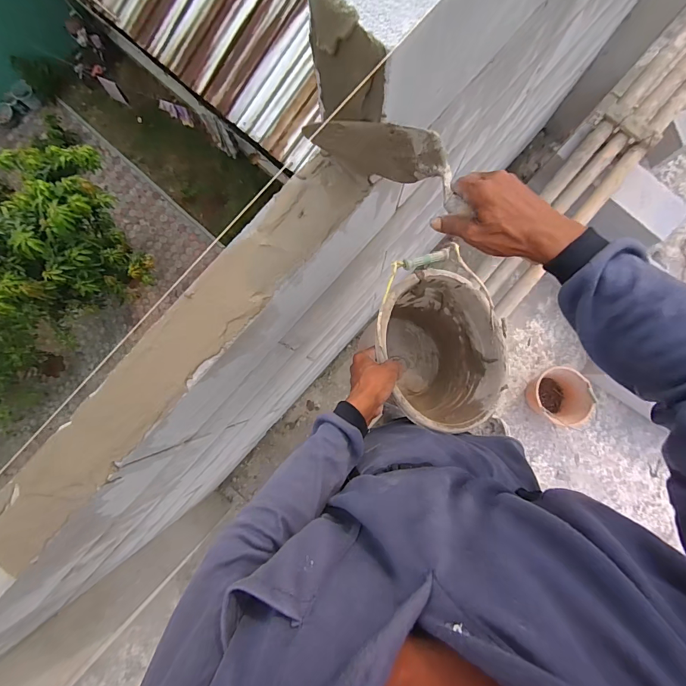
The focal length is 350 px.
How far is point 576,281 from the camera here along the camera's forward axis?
0.34m

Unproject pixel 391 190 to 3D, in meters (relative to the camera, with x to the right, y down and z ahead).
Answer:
(0.077, -0.243, 0.567)

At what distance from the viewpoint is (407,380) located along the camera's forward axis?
0.78 metres

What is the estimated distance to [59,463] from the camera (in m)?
0.45

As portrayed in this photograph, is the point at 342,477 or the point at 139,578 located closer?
the point at 342,477

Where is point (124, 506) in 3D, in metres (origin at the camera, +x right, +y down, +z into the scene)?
(-0.397, 0.298, 0.619)

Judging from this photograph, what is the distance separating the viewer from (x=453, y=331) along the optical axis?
0.74 meters

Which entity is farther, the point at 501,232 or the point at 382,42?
the point at 501,232

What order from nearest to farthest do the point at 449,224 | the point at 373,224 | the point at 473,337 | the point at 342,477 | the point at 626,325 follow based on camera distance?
1. the point at 626,325
2. the point at 449,224
3. the point at 342,477
4. the point at 373,224
5. the point at 473,337

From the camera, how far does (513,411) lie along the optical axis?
191.8 cm

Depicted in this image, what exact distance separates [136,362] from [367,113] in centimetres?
41.1

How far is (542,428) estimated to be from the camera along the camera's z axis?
1.92m

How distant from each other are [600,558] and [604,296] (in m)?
0.23

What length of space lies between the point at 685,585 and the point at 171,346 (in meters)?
0.51

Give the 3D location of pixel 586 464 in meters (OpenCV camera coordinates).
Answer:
(1.318, 0.664, 1.896)

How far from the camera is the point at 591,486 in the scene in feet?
6.17

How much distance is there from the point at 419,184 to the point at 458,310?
0.844 ft

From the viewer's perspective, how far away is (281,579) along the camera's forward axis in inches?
9.77

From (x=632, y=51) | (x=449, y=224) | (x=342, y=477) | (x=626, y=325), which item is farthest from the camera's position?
(x=632, y=51)

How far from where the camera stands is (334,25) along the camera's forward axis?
1.005 ft

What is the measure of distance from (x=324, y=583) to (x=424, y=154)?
0.43 meters

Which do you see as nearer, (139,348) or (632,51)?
(139,348)

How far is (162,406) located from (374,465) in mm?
300
